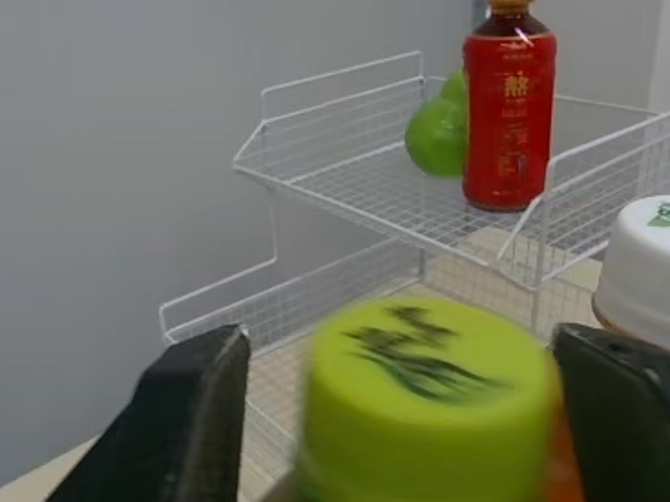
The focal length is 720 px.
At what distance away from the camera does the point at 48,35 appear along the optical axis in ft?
1.89

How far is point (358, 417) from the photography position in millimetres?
73

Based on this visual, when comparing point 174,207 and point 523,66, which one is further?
point 174,207

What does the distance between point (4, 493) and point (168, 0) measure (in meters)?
0.42

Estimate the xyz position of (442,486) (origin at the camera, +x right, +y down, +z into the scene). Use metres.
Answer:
(0.011, 0.024, 0.073)

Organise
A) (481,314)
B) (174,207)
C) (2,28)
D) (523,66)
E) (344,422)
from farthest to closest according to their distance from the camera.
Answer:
(174,207) → (2,28) → (523,66) → (481,314) → (344,422)

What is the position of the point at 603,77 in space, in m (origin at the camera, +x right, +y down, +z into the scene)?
(0.300, -0.194, 0.805)

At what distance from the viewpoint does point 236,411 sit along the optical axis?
0.09 metres

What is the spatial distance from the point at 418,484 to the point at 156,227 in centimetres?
64.5

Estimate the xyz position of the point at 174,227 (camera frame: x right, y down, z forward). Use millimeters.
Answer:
(-156, -23, 702)

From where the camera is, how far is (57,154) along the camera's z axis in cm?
60.8

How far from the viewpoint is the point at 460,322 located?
95 mm

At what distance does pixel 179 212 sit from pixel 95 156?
10.2 centimetres

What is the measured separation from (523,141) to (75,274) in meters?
0.41

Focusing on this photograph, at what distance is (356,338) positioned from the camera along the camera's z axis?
0.09 metres

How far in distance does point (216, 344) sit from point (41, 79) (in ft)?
1.83

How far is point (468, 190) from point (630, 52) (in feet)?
1.33

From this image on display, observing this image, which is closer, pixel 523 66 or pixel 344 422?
pixel 344 422

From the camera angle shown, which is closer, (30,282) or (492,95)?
(492,95)

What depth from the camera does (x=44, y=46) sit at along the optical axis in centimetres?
57.6

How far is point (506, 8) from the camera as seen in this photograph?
432mm

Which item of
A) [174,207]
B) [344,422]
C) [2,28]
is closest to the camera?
[344,422]

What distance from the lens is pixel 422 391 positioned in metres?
0.07
